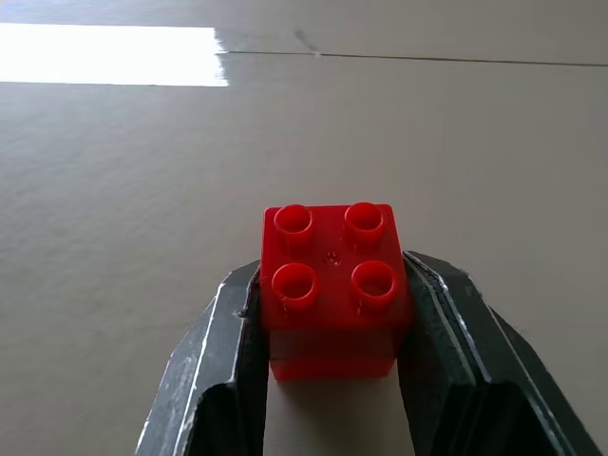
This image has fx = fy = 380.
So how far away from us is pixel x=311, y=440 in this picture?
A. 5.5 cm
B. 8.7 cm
B

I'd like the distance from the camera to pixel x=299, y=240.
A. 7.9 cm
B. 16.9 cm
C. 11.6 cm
A

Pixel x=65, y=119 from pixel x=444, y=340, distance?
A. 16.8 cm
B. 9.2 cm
A

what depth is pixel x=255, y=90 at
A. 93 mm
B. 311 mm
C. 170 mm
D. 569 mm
C

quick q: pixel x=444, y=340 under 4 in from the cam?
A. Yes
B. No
A

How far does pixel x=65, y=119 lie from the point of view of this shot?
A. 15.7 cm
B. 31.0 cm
A

